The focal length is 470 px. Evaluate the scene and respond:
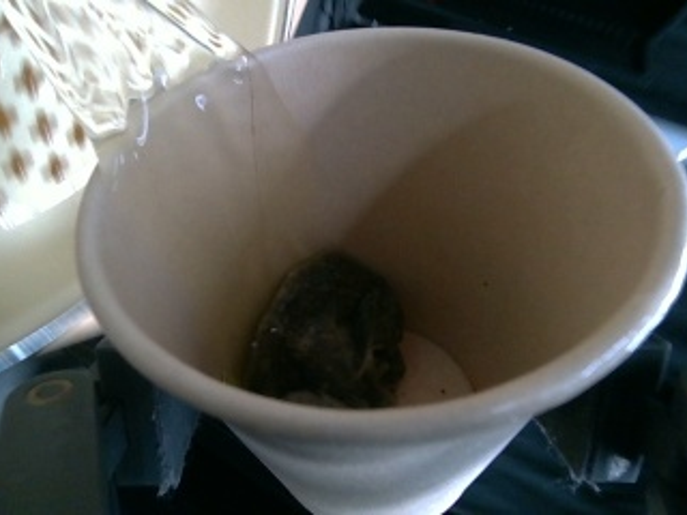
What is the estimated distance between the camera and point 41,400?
0.062 meters

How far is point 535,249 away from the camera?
0.306 ft

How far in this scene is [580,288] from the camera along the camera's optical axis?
0.268 feet

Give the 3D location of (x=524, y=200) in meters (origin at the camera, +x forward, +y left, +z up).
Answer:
(0.093, -0.035, 0.011)

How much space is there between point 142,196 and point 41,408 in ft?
0.120

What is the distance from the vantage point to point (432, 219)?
4.82 inches

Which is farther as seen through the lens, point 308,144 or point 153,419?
point 308,144

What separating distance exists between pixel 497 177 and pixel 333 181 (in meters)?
0.042

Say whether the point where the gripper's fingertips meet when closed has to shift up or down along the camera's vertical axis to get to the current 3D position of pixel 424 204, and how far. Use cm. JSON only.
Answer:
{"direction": "up", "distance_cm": 2.0}

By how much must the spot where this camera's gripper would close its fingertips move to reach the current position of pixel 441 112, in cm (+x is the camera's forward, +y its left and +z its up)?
(-1.6, -1.8, 3.6)

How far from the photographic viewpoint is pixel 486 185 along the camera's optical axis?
0.100m

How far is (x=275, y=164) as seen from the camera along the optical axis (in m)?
0.109

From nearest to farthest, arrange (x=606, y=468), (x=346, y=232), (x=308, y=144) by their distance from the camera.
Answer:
(x=606, y=468)
(x=308, y=144)
(x=346, y=232)

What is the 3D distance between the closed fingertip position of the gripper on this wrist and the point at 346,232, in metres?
0.029

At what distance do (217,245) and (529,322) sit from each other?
0.067 meters

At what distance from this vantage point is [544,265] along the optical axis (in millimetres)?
92

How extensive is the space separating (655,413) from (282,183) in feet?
0.281

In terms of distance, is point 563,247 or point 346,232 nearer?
point 563,247

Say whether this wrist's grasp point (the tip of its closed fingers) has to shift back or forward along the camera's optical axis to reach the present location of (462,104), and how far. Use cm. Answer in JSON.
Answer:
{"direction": "back", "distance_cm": 1.9}

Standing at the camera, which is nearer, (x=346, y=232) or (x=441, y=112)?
(x=441, y=112)

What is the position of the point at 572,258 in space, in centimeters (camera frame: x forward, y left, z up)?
(8.4, -4.0, 0.0)

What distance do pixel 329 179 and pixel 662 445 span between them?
0.085 meters

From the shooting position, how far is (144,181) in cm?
7.9

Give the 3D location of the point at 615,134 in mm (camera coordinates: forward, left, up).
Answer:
(74, -41, 19)

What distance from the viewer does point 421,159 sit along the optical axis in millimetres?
110

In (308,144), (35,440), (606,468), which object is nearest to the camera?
(35,440)
